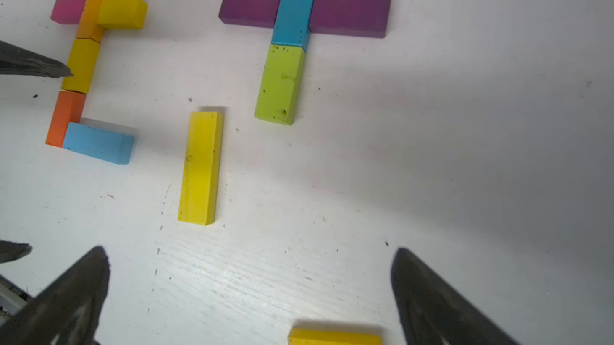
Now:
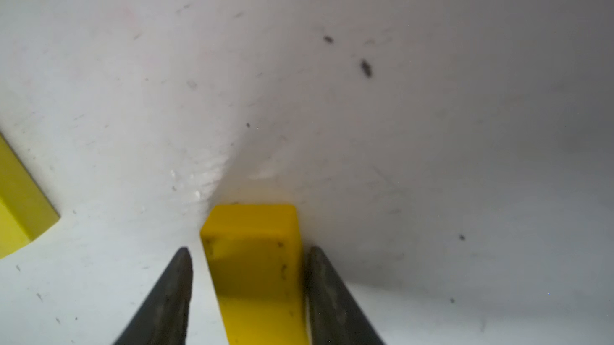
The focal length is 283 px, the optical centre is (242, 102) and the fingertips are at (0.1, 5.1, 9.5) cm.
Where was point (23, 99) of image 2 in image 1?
[243, 165]
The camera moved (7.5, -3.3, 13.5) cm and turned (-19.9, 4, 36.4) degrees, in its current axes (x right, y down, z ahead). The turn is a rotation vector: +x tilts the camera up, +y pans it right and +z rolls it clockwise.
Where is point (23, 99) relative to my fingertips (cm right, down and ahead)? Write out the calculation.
Same point in image 1: (243, 165)
Lens distortion: small
Corrected for the turn = (243, 165) rotated by (19.9, -4, -36.4) degrees = (231, 65)
Parallax in x = 231 − 23 = 208 px
Pixels from centre = 231 − 242 = -11 px
Depth = (focal length × move right − pixels from centre × move ahead) ÷ parallax = (283 × 7.5 − (-11) × 13.5) ÷ 208 = (2122.5 − (-148.5)) ÷ 208 = 2271 ÷ 208 = 10.9 cm
Right of the camera = (x − centre x) × depth ÷ focal length = (23 − 242) × 10.9 ÷ 283 = -8.4 cm
Down from the camera = (y − centre y) × depth ÷ focal length = (99 − 102) × 10.9 ÷ 283 = -0.1 cm
From the fingertips = (right, down, depth) − fingertips = (-8.4, -0.1, 10.9) − (0.1, 5.1, 9.5) = (-8.5, -5.2, 1.4) cm
Between the fingers? no
